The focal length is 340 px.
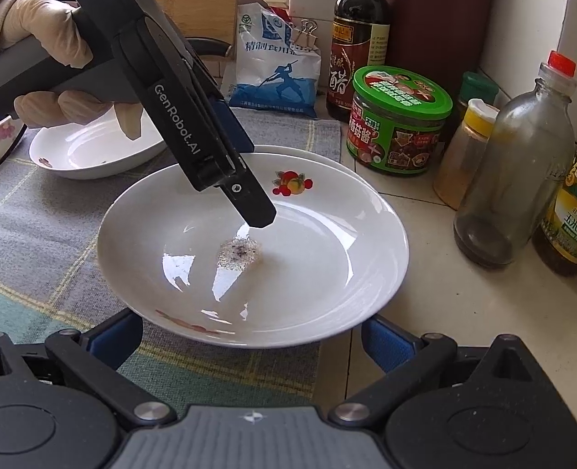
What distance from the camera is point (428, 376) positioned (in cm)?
7.1

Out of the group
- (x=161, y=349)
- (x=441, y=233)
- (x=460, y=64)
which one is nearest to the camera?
(x=161, y=349)

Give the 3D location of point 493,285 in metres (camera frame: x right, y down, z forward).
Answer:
(0.167, 0.040, 0.236)

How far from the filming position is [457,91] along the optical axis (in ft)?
1.14

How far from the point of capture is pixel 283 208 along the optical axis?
209 millimetres

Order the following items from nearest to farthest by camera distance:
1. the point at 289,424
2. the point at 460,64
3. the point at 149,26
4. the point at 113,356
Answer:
the point at 289,424 < the point at 113,356 < the point at 149,26 < the point at 460,64

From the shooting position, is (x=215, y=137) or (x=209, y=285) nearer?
(x=215, y=137)

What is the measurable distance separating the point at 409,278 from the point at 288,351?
0.11m

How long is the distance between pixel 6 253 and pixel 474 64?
20.76 inches

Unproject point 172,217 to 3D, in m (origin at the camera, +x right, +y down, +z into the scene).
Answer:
(-0.065, -0.010, 0.181)

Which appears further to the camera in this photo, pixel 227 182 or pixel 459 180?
pixel 459 180

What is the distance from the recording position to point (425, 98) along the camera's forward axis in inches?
11.47

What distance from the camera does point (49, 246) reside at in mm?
226

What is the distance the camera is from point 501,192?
21.1cm

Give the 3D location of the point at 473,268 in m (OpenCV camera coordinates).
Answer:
(0.152, 0.027, 0.248)

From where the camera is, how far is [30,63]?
13.5 centimetres

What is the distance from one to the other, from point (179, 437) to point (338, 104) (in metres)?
0.40

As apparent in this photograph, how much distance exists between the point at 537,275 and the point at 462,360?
24.4 cm

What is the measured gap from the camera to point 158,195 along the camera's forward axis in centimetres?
17.8

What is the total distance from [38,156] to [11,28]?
182mm

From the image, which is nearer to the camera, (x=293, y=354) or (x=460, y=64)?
(x=293, y=354)

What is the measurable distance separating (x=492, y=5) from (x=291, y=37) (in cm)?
26.3

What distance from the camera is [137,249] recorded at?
16.2 cm
